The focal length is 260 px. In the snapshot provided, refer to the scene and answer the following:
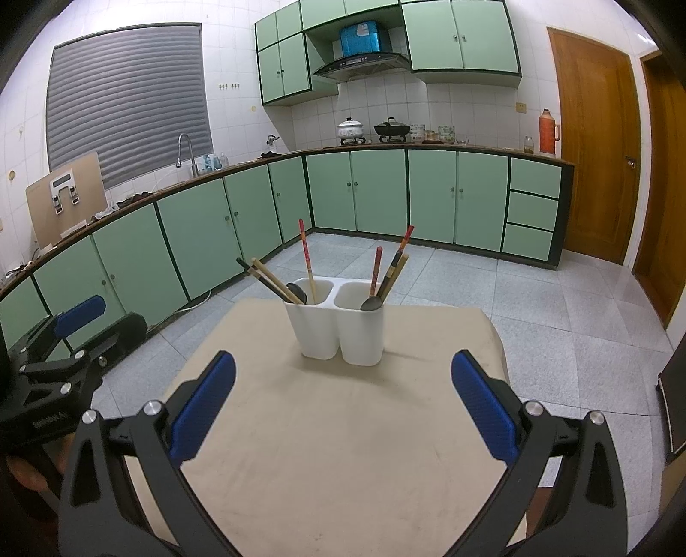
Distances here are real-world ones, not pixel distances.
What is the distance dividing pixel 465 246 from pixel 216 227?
1.755 m

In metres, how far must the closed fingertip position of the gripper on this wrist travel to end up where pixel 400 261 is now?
0.178

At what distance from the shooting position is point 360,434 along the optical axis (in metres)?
0.311

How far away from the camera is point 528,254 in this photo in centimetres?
153.4

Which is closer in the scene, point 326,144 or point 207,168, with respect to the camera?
point 207,168

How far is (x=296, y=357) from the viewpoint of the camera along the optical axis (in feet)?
1.472

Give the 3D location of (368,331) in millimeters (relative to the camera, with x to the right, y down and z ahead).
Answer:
(34, 73, 373)

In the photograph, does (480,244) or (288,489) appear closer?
(288,489)

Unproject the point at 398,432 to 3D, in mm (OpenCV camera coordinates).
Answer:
(73, 204, 305)

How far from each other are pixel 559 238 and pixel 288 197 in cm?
212.6

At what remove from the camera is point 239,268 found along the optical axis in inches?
70.44

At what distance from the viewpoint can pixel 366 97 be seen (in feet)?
6.720

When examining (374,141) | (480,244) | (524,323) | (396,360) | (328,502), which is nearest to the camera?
(328,502)

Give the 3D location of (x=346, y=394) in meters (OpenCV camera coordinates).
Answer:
(0.004, 0.171, 0.372)

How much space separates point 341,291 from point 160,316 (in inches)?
58.21

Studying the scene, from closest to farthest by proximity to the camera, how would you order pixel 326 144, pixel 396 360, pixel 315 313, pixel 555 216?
1. pixel 315 313
2. pixel 396 360
3. pixel 555 216
4. pixel 326 144

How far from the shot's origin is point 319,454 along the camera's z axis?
0.288m

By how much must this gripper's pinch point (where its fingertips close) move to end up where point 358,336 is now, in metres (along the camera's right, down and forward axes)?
(0.019, 0.046, 0.252)

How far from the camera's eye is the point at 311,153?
2.081 metres

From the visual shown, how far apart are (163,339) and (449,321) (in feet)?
5.049

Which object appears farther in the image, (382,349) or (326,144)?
(326,144)

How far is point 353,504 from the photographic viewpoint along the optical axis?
0.222 metres

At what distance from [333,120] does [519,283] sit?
2.260 meters

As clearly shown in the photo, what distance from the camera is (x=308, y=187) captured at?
2.287 metres

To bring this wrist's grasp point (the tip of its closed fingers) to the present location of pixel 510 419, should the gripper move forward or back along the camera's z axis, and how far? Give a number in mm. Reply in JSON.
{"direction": "back", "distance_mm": 64}

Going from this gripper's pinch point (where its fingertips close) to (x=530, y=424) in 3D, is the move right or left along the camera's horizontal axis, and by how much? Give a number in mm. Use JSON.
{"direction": "right", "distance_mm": 59}

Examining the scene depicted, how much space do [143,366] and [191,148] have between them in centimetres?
159.9
